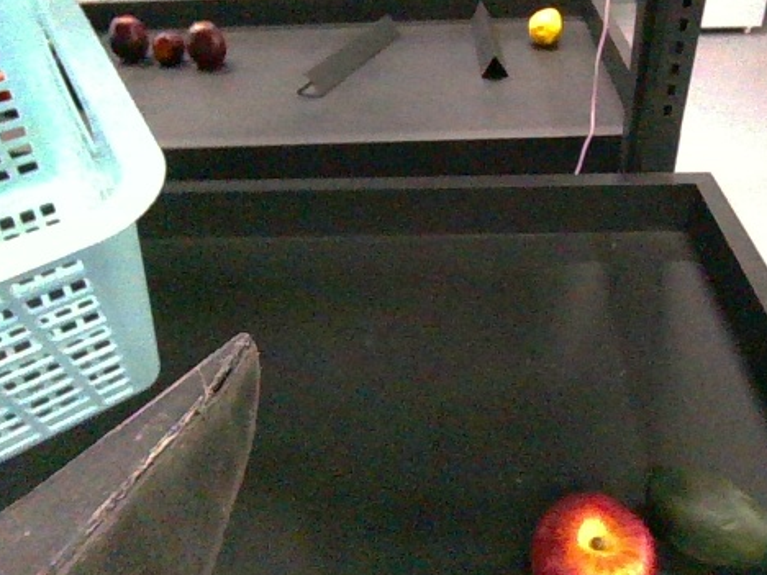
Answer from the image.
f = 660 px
[request] By how much, and which way, is the green fruit off to the side of the gripper, in inches?
[reply] right by 5.8 inches
[request] How much approach distance remains between the fingertips and the green fruit, in inches?
[reply] 8.3 inches
